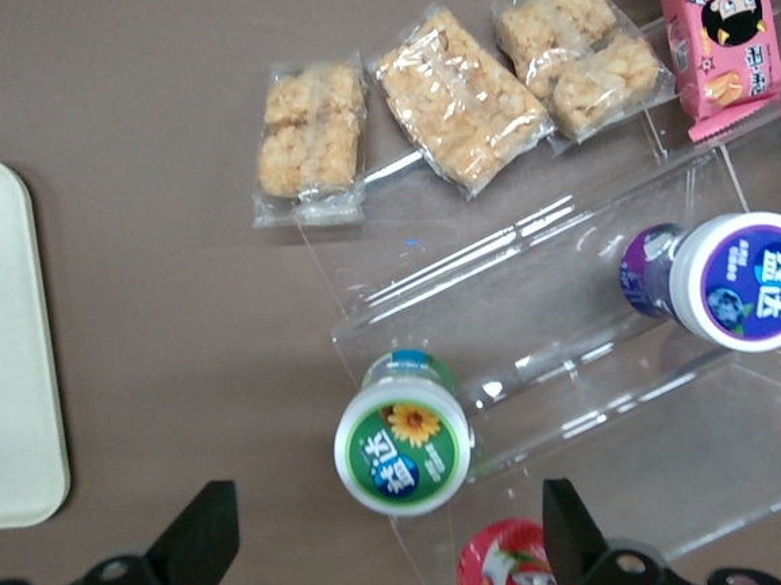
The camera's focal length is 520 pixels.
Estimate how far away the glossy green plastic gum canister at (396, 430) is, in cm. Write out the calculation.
Actual span ≈ 5.4 cm
Edges: (351, 403), (467, 472)
Apparent span = √((467 − 351)² + (472 − 403)²) = 135 px
Distance from the camera = focal length × actual span ÷ apparent span = 520 × 5.4 ÷ 135 = 20.8 cm
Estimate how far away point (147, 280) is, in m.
0.37
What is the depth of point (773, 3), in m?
0.35
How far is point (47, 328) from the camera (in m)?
0.37
